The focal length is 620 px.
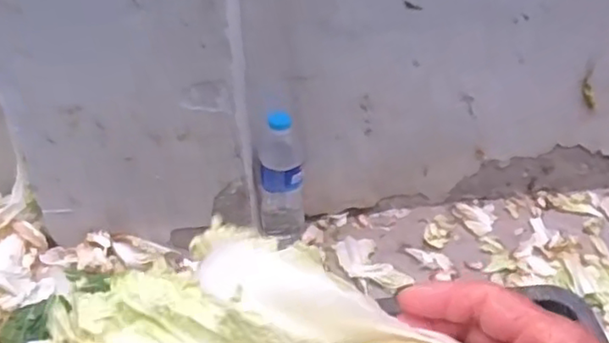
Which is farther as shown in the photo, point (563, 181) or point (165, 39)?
point (563, 181)

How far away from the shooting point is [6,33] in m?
0.642

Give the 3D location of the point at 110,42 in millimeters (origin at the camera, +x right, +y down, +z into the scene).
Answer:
(-214, -142, 676)

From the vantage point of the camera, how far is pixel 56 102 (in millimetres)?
693

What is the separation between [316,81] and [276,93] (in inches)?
2.30

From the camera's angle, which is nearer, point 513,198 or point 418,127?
point 418,127

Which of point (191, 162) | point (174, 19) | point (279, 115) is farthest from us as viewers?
point (279, 115)

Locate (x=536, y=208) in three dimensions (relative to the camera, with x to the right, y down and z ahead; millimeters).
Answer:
(373, 60, 1009)

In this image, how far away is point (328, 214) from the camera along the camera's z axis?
100.8 centimetres

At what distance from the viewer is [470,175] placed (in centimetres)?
100.1

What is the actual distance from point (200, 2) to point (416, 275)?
1.642 feet

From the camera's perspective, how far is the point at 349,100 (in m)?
0.888

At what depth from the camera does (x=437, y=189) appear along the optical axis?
1.011m

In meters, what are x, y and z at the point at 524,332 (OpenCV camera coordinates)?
(0.098, 0.072, 0.279)

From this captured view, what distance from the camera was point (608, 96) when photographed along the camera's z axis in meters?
0.945

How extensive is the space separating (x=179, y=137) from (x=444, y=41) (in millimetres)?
381

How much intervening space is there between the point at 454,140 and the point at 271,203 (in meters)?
0.295

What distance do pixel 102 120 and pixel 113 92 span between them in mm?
38

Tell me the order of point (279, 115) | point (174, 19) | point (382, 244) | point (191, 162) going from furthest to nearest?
point (382, 244)
point (279, 115)
point (191, 162)
point (174, 19)

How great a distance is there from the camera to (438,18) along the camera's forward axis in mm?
834

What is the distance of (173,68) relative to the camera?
0.694 m

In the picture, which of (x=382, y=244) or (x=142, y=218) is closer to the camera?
(x=142, y=218)

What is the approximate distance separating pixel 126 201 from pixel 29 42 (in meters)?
0.230
